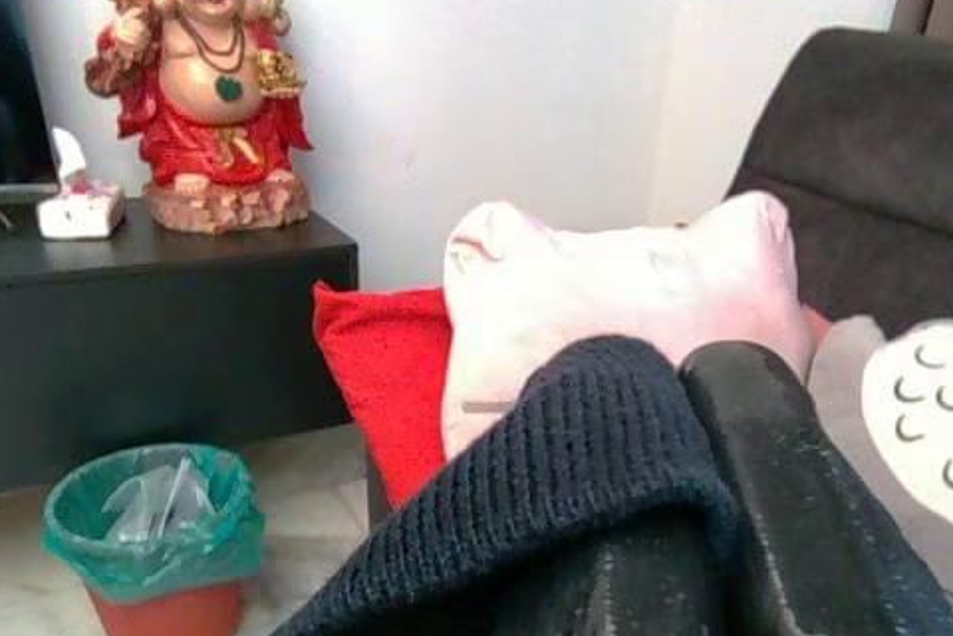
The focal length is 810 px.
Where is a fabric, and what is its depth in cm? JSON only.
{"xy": [384, 342], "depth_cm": 84.7}
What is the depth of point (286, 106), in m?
1.326
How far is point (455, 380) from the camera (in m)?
0.739
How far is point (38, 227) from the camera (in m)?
1.231
